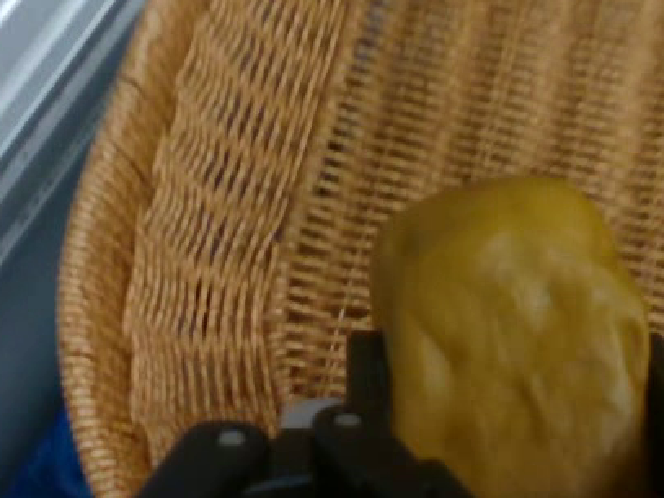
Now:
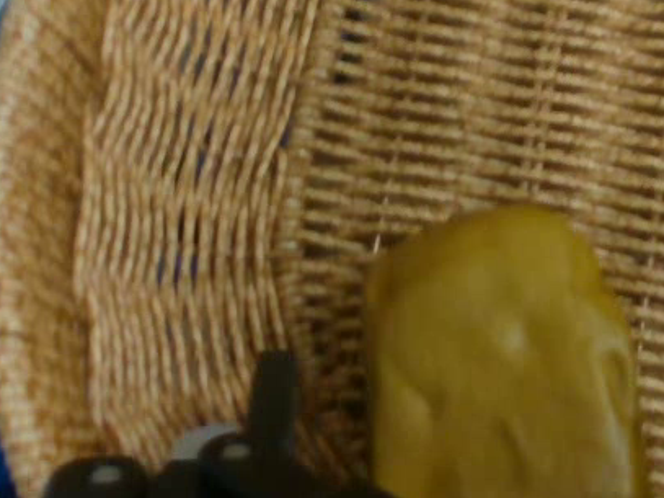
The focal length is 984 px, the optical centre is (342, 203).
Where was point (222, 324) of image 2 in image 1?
[223, 365]
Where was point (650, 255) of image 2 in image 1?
hidden
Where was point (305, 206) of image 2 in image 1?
[290, 283]
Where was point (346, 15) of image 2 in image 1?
[329, 146]
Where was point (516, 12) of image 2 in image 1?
[451, 152]
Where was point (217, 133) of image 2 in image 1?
[228, 226]
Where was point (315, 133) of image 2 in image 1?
[301, 230]
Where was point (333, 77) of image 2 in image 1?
[317, 191]
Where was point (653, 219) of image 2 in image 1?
hidden
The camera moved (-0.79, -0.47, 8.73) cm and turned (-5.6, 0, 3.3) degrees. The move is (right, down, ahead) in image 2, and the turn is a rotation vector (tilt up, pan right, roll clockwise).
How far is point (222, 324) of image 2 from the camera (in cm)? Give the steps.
In image 1: (223, 365)
Lens distortion: small
With the camera's turn undone = (223, 365) rotated by (5.6, 0, -3.3) degrees = (231, 274)
Parallax in y = 274 − 324 = -50 px
Pixels from centre = 274 − 203 = 71 px
Depth = (focal length × move down − pixels from centre × move ahead) ÷ parallax = (984 × (-0.47) − 71 × 8.73) ÷ (-50) = (-462.48 − 619.83) ÷ (-50) = -1082.31 ÷ (-50) = 21.6 cm
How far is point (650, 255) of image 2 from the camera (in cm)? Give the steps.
In image 1: hidden, so can't triangulate
Depth ≈ 22.8 cm
